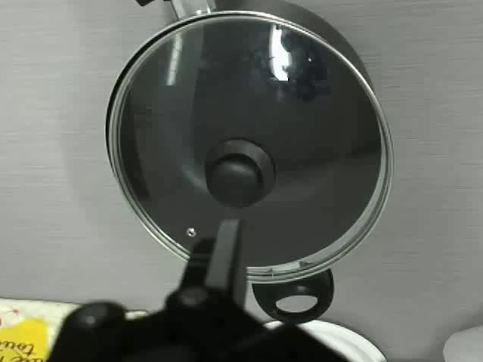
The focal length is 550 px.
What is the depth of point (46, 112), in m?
0.584
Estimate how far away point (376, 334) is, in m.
0.708
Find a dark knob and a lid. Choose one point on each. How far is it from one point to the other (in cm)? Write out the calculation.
Dark knob: pixel (239, 166), depth ≈ 42.6 cm
Lid: pixel (249, 136), depth ≈ 46.6 cm
Difference in the image plane ≈ 2.7 cm
Depth difference = 46.6 - 42.6 = 4.0 cm
Total distance = sqrt(difference in the image plane^2 + depth difference^2) = sqrt(2.7^2 + 4.0^2) = 4.8 cm
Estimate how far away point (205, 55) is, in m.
0.441
